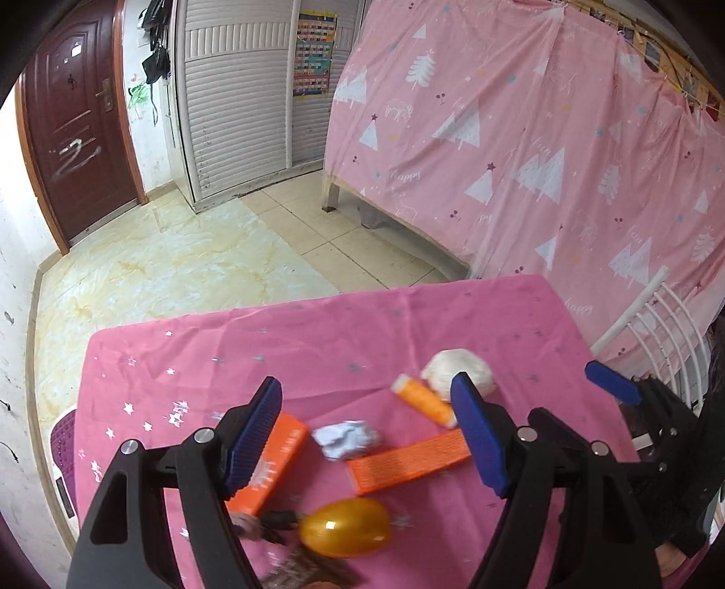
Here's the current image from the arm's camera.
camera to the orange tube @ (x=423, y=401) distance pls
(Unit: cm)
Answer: 20.1 cm
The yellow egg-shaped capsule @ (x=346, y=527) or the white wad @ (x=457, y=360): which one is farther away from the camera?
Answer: The white wad
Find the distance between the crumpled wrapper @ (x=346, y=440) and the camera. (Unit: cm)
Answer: 16.2 cm
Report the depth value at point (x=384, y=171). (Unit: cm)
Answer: 121.5 cm
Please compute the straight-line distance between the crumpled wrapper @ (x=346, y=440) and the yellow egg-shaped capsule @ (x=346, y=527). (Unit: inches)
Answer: 2.3 in
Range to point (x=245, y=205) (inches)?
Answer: 64.2 in
